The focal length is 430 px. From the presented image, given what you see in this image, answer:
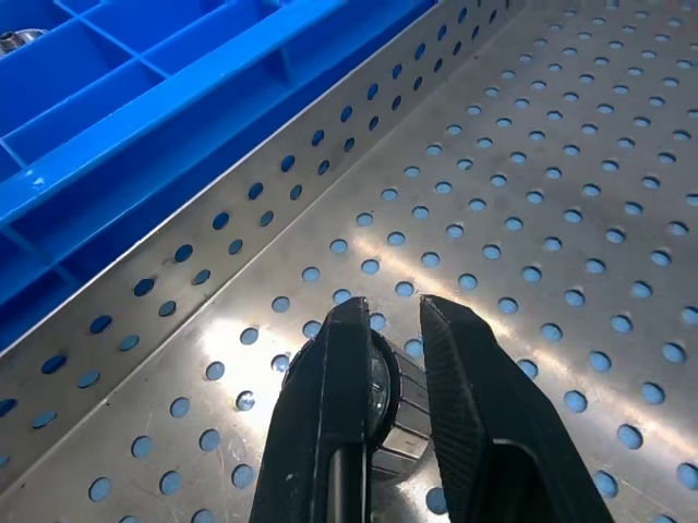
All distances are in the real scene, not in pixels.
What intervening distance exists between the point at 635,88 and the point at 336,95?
15.0cm

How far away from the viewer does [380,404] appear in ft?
0.289

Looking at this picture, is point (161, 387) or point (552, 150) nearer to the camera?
point (161, 387)

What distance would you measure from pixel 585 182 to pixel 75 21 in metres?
0.230

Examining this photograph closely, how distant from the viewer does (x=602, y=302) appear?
0.150 m

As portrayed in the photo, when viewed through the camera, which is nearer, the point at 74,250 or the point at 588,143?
the point at 74,250

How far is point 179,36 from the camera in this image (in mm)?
180

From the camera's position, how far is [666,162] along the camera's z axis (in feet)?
0.584

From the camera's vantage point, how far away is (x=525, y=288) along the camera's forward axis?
15.5cm

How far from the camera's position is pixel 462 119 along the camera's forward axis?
0.660ft

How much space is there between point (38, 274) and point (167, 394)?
55 mm

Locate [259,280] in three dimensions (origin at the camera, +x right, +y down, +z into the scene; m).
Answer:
(-0.032, 0.008, 0.166)

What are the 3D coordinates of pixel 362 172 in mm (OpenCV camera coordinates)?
(9, -38, 189)

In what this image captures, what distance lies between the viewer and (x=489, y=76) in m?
0.215

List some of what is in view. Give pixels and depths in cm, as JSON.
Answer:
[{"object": "roller", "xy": [387, 399], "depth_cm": 9.0}]

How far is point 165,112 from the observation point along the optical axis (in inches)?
4.98

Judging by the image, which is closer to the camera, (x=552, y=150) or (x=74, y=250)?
(x=74, y=250)

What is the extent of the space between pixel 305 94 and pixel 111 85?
0.254ft
